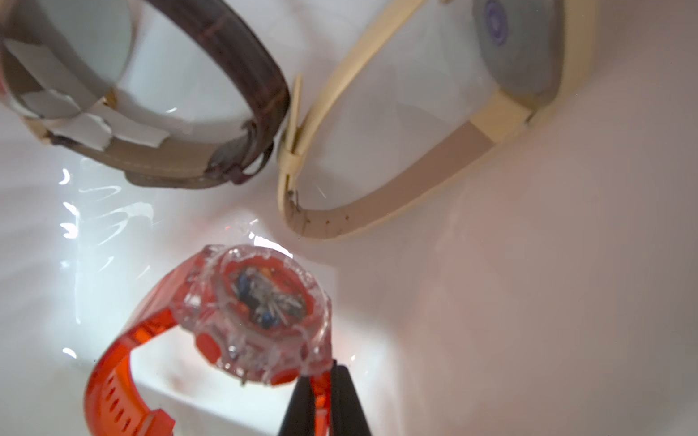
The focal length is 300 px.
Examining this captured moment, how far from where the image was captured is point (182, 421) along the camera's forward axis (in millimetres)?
138

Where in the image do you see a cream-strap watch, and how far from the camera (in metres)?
(445, 97), 0.087 metres

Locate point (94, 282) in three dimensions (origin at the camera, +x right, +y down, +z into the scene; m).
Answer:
(-0.103, 0.024, 0.115)

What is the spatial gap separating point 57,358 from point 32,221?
63 mm

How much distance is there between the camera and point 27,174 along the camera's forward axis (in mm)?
98

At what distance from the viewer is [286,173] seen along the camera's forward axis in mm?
95

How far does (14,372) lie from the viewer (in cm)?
11.3

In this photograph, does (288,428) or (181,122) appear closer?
(288,428)

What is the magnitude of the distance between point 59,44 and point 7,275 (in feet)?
0.281

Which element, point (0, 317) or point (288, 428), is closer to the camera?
point (288, 428)

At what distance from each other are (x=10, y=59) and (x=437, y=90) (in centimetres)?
11.1

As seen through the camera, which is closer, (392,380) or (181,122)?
(181,122)

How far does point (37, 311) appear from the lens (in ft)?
0.389

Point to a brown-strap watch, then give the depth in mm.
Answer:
[120, 59], 87 mm

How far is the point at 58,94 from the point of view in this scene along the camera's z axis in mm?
82

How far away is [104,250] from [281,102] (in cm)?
9.1

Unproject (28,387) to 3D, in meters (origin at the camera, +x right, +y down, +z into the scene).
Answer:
(-0.134, 0.066, 0.117)

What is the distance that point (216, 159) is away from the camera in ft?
0.309

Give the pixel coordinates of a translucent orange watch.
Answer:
[263,311]

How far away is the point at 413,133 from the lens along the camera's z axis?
0.298 feet
